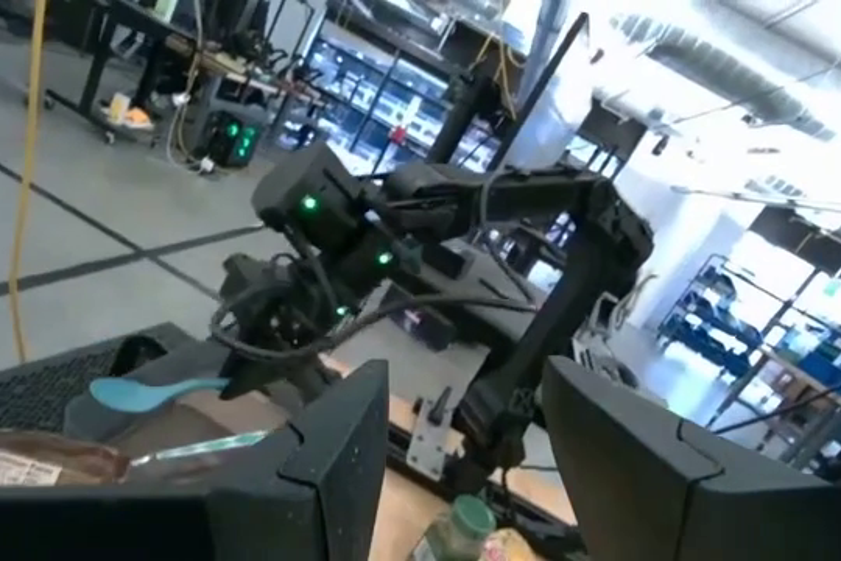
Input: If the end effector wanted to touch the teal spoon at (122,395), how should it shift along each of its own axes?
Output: 26.3 centimetres to the left; 18.0 centimetres down; 27.6 centimetres forward
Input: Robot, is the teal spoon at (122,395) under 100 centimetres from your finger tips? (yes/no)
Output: yes
